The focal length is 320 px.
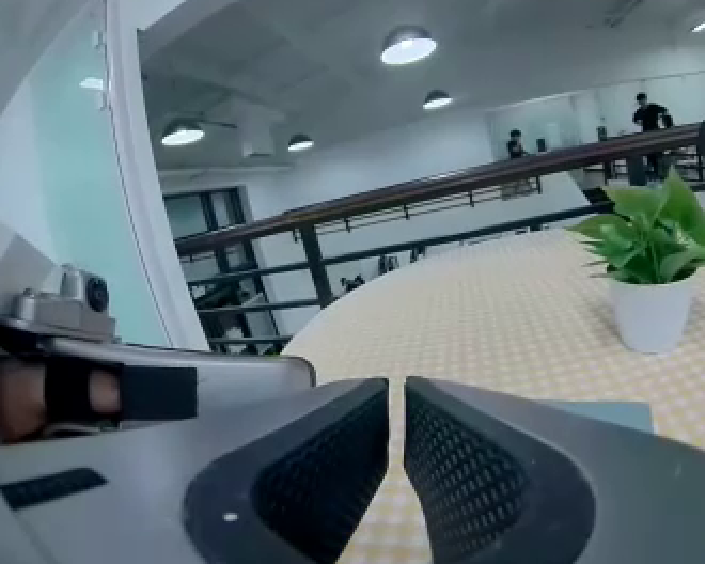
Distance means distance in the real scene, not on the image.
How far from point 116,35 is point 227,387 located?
6.313ft

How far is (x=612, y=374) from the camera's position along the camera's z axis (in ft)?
0.963

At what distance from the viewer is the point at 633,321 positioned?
291 mm

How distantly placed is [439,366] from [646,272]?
0.283 meters

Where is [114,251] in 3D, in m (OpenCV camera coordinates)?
(-1.125, -0.105, 1.358)

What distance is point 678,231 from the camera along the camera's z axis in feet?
0.742

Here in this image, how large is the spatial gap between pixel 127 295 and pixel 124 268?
0.134 m

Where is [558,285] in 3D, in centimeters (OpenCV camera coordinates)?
(38.4, 1.8, 53.5)

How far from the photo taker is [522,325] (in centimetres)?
45.6

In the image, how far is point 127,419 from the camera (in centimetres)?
10.2

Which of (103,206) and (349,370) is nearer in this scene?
(349,370)

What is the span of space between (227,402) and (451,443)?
83 mm

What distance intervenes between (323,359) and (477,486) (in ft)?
1.618

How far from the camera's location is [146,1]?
3.815 feet

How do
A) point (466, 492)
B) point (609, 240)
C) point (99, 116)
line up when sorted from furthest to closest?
point (99, 116), point (609, 240), point (466, 492)

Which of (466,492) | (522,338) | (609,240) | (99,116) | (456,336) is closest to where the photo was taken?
(466,492)

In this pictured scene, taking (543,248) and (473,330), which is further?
(543,248)

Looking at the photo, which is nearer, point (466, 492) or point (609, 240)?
point (466, 492)

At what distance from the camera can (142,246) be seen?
1.386 m

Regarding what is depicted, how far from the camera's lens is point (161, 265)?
143.3 cm

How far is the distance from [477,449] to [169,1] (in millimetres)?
2005

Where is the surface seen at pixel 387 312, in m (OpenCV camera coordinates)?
(0.072, 0.065, 0.670)

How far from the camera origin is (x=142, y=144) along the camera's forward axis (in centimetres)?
132.4
